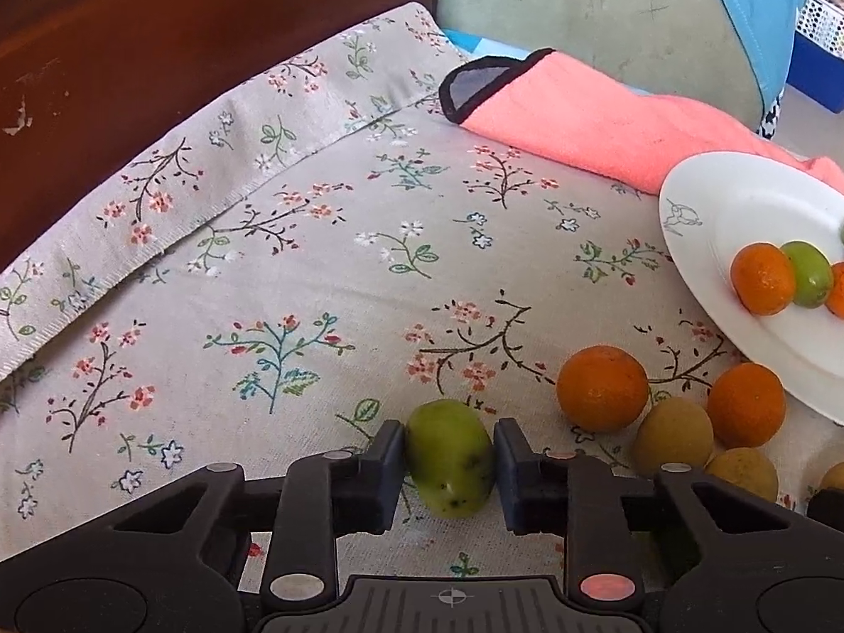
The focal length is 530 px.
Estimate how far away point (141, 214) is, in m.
0.209
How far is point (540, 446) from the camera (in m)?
0.175
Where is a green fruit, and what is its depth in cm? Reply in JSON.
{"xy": [452, 454], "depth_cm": 13.5}
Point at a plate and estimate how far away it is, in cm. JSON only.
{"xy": [724, 212], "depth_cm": 26.3}
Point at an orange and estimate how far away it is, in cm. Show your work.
Pixel: (603, 388)
Edge pixels: (603, 344), (603, 433)
Size in the image = 433 - 344 = 89 px
Real size: about 3.0 cm
Distance from the camera = focal length * real size / size in the image = 530 * 3.0 / 89 = 17.9 cm
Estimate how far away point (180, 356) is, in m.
0.186
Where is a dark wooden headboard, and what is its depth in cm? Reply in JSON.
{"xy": [99, 28], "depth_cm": 17.7}
